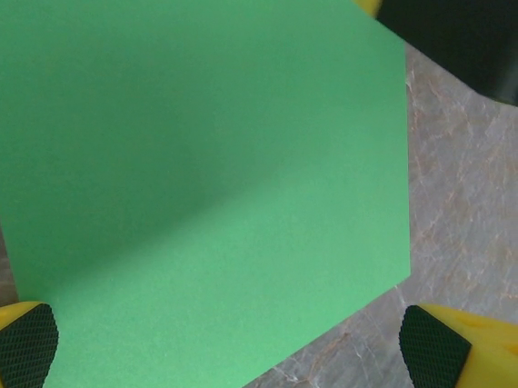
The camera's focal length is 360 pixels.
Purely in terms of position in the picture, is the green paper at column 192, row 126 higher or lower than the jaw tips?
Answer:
higher
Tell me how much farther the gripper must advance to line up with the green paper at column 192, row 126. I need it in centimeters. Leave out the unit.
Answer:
4.2
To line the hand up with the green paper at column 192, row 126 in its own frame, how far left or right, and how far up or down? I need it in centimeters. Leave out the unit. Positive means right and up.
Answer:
[-1.2, 3.9]
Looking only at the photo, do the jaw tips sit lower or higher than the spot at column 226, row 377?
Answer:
higher
